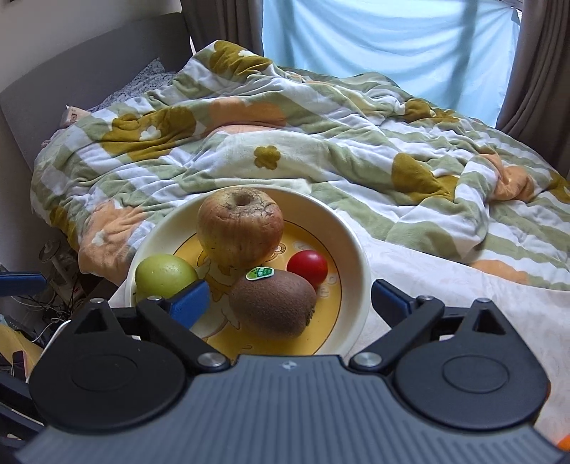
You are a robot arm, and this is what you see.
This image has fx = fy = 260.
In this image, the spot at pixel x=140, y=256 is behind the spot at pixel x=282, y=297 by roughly four centimetres.
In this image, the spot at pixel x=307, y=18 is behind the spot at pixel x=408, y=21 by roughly nineteen centimetres.
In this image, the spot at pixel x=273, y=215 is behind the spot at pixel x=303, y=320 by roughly three centimetres.
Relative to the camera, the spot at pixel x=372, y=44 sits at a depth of one hundred four centimetres.
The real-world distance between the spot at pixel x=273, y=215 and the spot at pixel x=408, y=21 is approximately one hundred twenty-seven centimetres.
